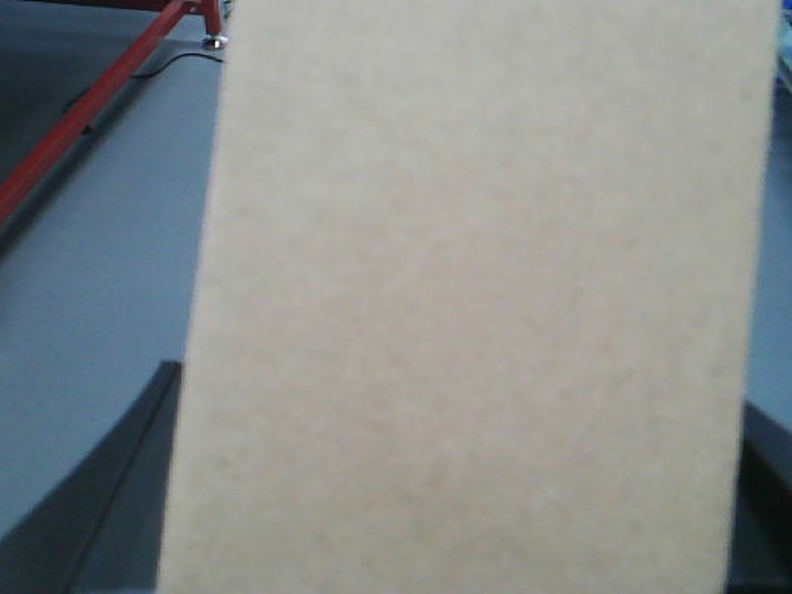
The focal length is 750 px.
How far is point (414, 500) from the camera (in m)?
0.073
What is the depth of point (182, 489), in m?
0.073
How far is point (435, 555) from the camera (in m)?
0.073
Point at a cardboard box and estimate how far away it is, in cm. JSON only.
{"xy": [492, 242], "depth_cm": 7.4}
